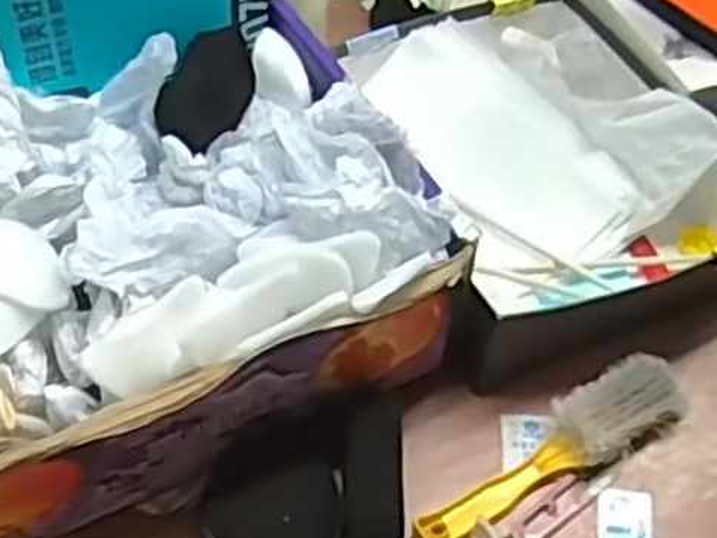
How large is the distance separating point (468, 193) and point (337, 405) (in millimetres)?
257

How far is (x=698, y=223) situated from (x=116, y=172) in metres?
0.49

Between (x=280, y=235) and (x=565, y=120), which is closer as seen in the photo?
(x=280, y=235)

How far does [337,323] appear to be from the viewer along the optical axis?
2.170 ft

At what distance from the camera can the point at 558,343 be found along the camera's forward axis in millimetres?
787

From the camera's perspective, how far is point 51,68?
770mm

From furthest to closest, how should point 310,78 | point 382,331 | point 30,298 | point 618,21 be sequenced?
point 618,21
point 310,78
point 382,331
point 30,298

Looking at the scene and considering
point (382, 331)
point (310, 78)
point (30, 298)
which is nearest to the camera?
point (30, 298)

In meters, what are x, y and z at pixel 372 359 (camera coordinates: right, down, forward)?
(0.009, 0.063, 0.748)

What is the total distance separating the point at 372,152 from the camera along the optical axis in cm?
70.9

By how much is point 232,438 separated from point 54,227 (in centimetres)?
18.5

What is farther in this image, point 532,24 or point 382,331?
point 532,24

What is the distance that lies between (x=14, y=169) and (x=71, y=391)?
15.9cm

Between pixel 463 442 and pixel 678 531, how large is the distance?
153mm

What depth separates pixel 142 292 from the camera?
658 mm

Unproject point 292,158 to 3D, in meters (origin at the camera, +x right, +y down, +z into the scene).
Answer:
(-0.043, -0.072, 0.687)

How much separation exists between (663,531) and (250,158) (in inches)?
14.81

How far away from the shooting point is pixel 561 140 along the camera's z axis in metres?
0.88

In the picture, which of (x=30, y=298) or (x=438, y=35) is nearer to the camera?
(x=30, y=298)

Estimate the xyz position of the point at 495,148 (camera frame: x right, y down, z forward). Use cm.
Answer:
(11.4, -10.2, 88.8)

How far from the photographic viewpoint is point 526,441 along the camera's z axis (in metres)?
0.78

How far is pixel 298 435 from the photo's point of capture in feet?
2.37

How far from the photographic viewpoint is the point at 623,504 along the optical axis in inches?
29.77
